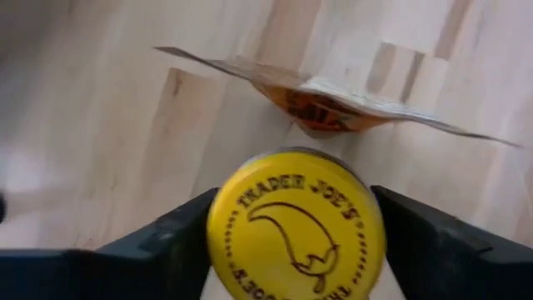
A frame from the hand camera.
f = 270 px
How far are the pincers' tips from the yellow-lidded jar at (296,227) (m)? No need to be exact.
approximately 0.04 metres
